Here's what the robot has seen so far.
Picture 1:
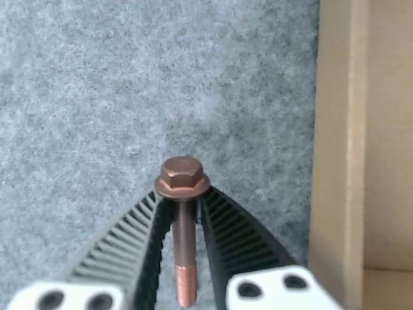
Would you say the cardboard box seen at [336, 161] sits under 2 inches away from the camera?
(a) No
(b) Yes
a
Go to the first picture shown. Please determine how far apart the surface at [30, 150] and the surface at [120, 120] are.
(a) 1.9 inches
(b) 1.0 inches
a
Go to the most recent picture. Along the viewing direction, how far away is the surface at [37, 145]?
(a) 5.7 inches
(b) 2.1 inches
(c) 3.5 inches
a
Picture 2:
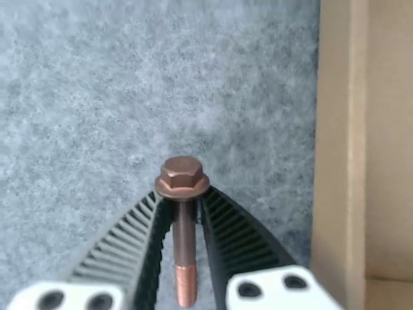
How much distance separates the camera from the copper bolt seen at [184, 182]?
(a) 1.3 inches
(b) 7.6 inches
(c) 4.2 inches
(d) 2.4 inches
c
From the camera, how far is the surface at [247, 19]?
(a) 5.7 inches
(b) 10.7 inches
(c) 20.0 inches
a
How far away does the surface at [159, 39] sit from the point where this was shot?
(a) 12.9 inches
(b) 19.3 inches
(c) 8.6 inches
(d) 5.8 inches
d
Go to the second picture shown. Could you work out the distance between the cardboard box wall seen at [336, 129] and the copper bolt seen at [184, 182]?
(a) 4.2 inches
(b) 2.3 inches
b
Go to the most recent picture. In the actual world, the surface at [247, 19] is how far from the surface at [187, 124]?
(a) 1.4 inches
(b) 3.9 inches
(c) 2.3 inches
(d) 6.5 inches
c
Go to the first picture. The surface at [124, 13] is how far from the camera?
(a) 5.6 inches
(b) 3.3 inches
a
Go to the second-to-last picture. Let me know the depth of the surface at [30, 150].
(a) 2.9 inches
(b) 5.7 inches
b
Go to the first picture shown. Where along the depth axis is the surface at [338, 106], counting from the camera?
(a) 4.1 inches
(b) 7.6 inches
a
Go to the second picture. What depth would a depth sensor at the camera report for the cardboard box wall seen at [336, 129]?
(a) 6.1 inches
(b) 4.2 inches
b
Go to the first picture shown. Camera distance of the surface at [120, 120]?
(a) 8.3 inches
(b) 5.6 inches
b
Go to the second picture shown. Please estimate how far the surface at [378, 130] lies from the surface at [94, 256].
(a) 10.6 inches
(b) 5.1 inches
b
